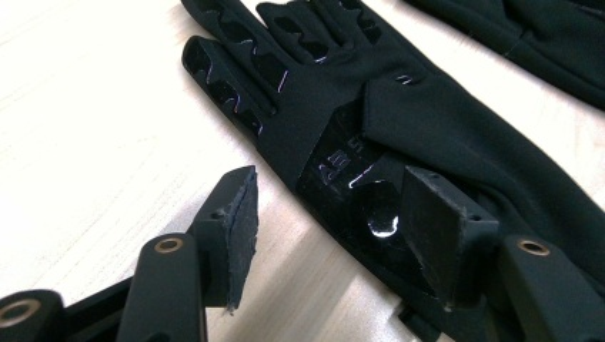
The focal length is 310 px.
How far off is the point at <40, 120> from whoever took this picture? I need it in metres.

roughly 0.124 metres

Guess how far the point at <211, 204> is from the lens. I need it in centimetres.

roughly 7.6 centimetres

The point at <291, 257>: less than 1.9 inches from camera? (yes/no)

no

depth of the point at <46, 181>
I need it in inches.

roughly 4.6 inches

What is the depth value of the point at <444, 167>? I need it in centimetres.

roughly 11.9 centimetres

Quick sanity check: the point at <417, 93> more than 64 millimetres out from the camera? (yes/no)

yes

